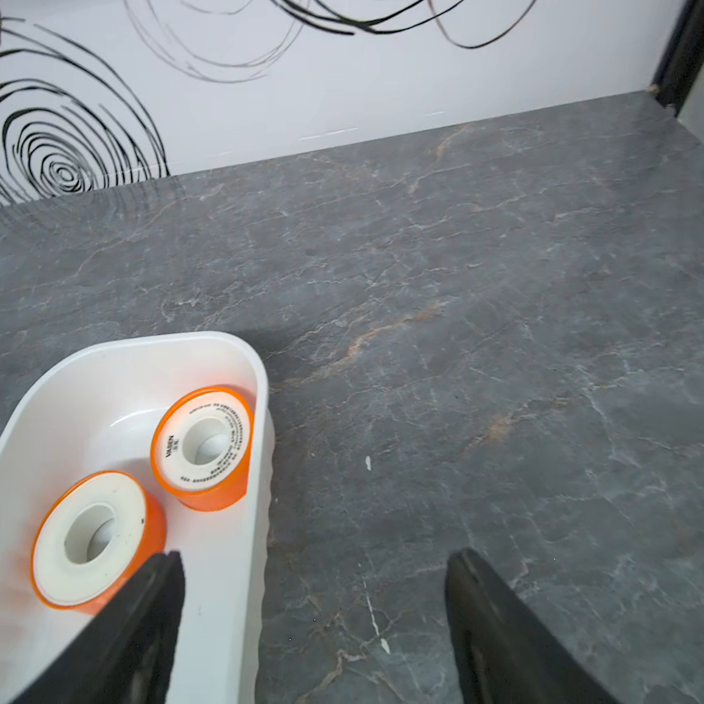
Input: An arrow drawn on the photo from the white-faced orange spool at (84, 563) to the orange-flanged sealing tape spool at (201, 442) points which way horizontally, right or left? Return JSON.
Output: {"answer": "right"}
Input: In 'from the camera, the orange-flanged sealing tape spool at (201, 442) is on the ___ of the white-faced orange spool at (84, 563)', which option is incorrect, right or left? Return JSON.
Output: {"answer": "left"}
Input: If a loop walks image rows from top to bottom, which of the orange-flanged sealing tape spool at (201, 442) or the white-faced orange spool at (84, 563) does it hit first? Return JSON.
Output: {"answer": "the orange-flanged sealing tape spool"}
